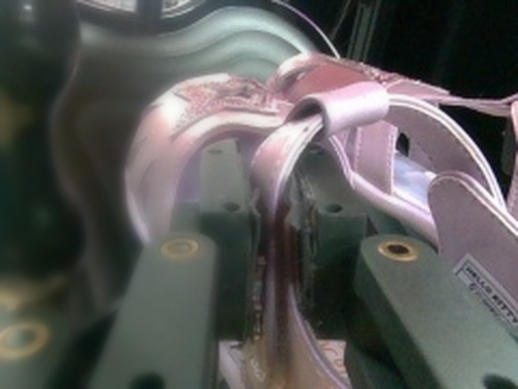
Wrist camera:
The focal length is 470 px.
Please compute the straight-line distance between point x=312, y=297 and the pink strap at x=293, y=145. approx. 0.029m
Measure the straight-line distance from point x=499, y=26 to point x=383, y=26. approx. 0.310m
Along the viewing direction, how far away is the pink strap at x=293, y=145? approx. 0.090m
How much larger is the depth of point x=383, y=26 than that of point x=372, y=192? approx. 1.256m
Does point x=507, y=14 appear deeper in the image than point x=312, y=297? yep
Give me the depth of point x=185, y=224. approx. 0.086m
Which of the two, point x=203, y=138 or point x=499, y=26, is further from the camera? point x=499, y=26
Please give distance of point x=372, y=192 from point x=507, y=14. approx. 1.345m
